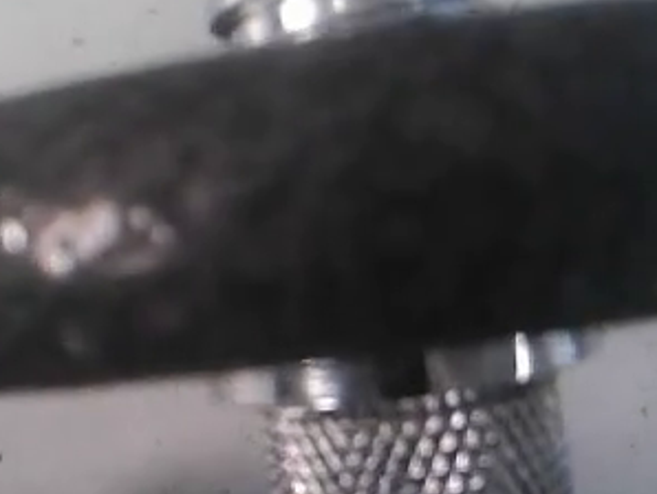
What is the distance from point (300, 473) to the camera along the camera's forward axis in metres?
0.083

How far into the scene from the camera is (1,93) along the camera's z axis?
0.437 ft

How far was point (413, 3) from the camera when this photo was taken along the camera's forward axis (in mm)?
79

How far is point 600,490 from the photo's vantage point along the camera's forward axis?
141mm

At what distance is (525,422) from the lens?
3.25 inches

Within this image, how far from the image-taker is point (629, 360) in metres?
0.143

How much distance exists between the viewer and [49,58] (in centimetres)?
13.7

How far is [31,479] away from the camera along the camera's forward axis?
129 mm

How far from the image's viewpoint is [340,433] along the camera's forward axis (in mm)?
81
